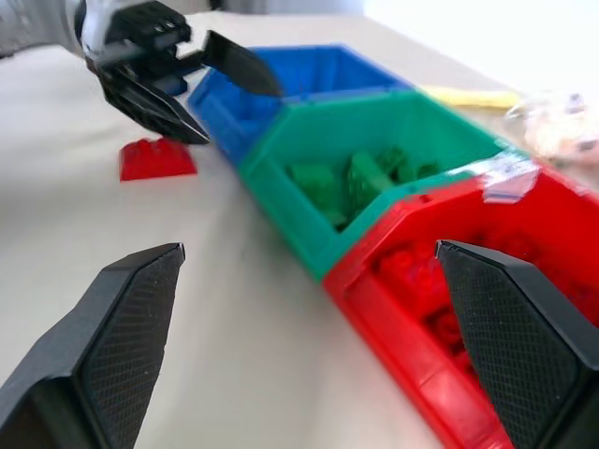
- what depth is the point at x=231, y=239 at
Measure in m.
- Maybe 0.283 m.
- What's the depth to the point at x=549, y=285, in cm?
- 7.1 cm or so.
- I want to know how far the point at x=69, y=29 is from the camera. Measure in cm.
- Somewhere near 26.4 cm.
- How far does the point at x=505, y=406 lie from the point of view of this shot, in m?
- It's about 0.072 m away.
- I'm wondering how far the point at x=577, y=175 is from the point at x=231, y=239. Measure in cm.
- 40.0 cm or so.
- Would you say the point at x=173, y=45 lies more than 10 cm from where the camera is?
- Yes.
